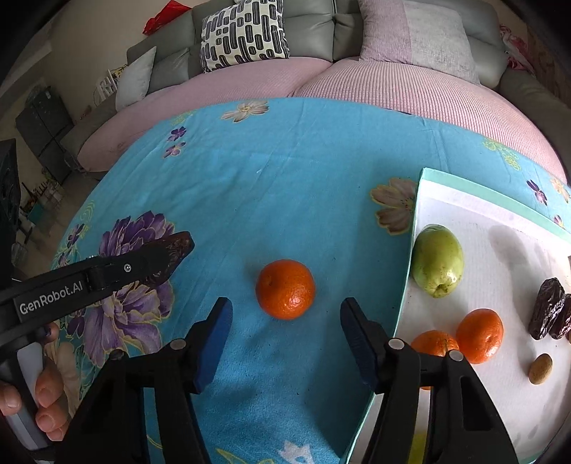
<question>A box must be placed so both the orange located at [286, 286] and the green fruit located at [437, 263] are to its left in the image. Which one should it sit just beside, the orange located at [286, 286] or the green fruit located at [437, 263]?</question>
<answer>The green fruit</answer>
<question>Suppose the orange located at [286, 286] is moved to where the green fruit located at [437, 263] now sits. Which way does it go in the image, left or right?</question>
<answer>Right</answer>
